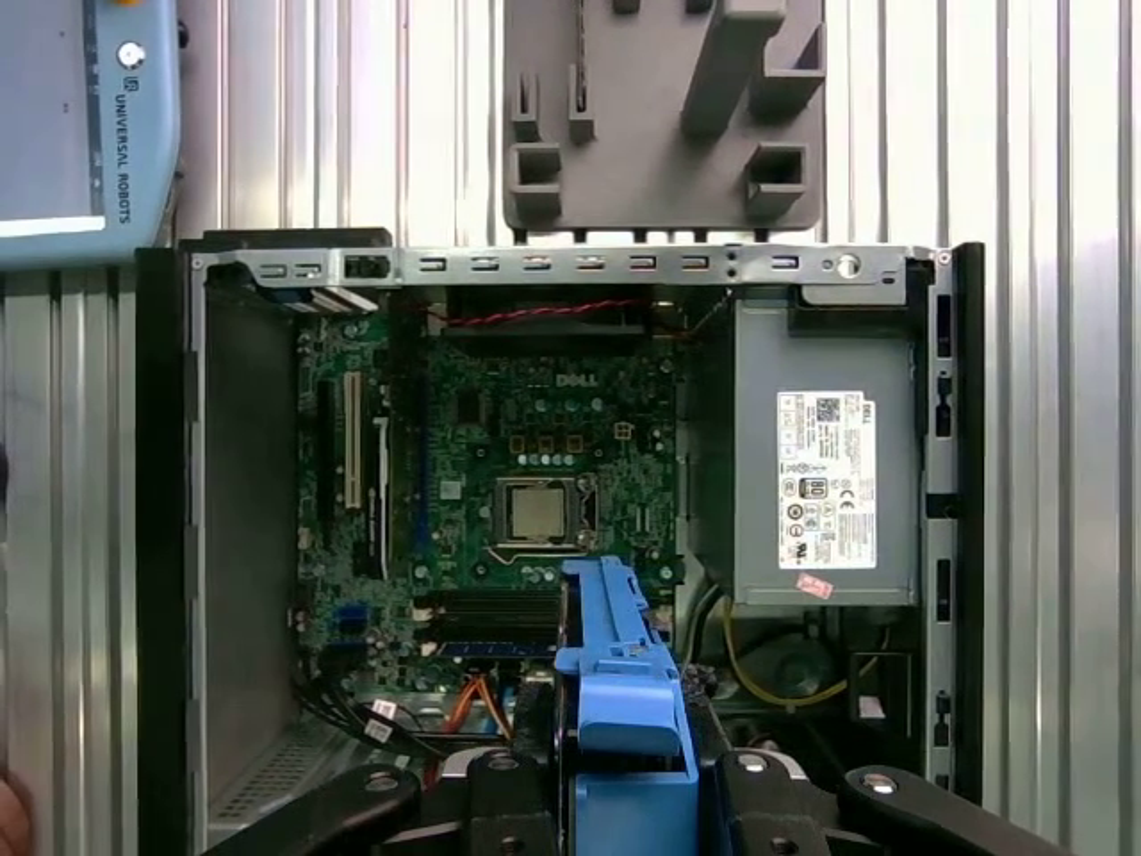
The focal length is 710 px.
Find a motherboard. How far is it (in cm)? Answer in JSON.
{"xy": [460, 471], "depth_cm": 45.0}
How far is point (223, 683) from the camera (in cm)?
33.8
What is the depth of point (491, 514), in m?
0.45
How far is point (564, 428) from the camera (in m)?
0.45
